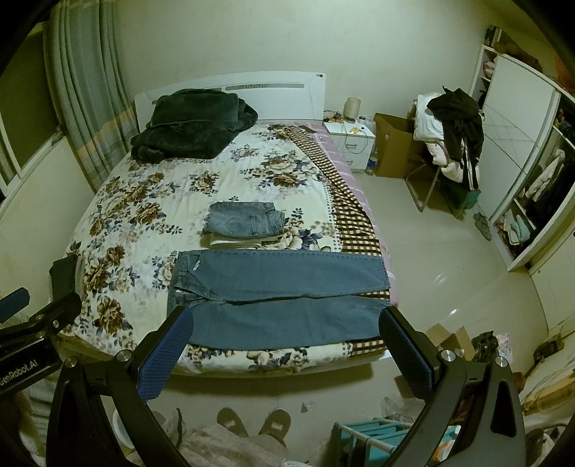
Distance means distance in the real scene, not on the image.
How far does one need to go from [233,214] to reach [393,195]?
66.62 inches

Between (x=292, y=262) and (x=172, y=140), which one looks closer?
(x=292, y=262)

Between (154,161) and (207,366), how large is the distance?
1.401 metres

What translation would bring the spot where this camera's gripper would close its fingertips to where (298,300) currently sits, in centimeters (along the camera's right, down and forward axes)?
(4.4, 17.4, 69.7)

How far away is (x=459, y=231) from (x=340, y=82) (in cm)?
188.4

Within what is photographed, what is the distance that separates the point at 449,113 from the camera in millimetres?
1184

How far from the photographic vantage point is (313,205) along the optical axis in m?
1.083

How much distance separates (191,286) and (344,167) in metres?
1.129

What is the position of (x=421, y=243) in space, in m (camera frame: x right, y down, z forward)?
(1.174, -0.022, 1.667)

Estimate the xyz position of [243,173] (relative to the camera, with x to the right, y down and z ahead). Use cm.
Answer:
(-25.4, -43.0, 125.4)

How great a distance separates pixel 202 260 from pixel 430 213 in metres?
2.082

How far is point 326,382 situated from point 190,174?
1523 millimetres

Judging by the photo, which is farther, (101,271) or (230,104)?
(230,104)

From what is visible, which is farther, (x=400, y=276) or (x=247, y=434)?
(x=400, y=276)

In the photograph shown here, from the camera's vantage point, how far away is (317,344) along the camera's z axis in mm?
746

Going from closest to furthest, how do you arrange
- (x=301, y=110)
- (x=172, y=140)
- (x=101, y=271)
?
(x=101, y=271)
(x=172, y=140)
(x=301, y=110)

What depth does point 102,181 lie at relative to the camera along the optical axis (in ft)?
4.222

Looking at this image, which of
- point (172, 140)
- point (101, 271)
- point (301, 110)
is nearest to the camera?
point (101, 271)

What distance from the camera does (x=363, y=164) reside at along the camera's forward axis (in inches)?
78.10

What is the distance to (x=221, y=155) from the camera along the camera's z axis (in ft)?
4.522

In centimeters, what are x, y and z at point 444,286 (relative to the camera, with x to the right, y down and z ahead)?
(127.8, 33.0, 143.3)

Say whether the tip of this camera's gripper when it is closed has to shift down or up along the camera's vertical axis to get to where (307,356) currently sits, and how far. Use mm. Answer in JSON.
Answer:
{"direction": "down", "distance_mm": 371}

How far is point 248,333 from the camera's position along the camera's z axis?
747mm

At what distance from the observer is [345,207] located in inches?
42.28

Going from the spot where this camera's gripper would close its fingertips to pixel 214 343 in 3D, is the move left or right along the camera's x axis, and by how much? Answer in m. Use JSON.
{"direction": "left", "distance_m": 0.260}

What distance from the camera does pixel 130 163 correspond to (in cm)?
139.1

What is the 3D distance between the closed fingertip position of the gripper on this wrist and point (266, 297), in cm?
71.0
